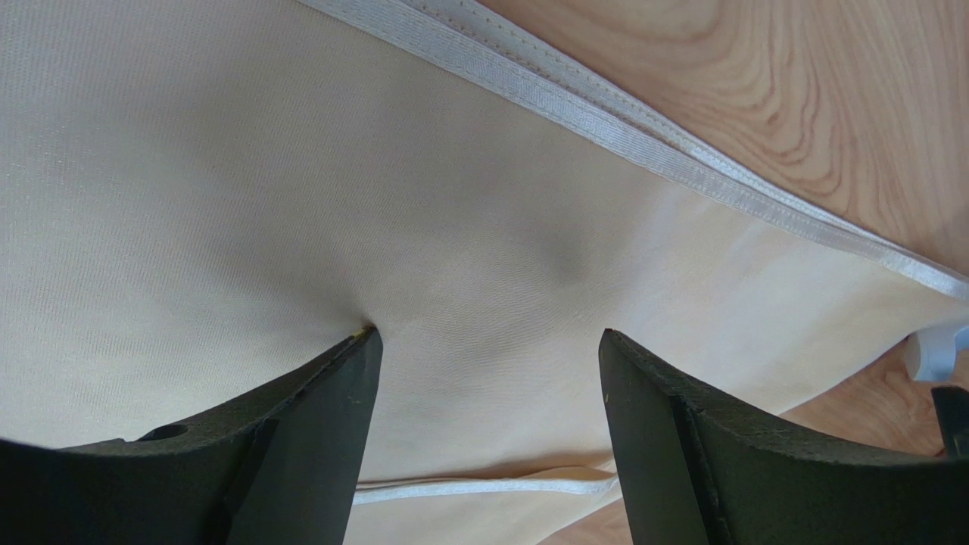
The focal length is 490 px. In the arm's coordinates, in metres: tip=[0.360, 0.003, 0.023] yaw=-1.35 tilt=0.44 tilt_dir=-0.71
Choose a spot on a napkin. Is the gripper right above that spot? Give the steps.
Napkin: at (456, 203)
Going straight down, the gripper lands at: (473, 310)
Error right in the image ~ -0.005 m
Error up in the image ~ 0.039 m
Image right, in the arm's axes = (cos(yaw), sin(yaw)) = (cos(-1.35), sin(-1.35)) = (0.219, -0.976)
Image up, in the arm's axes = (-sin(yaw), cos(yaw)) = (0.976, 0.219)
Move = error right * image right + error up * image up = -0.005 * (0.219, -0.976) + 0.039 * (0.976, 0.219) = (0.037, 0.013) m
Goal = tip + move = (0.360, 0.003) + (0.037, 0.013) = (0.397, 0.016) m
Distance to move = sqrt(0.037**2 + 0.013**2) = 0.039 m
Lined up (within 0.02 m)? 0.039 >= 0.02, so no
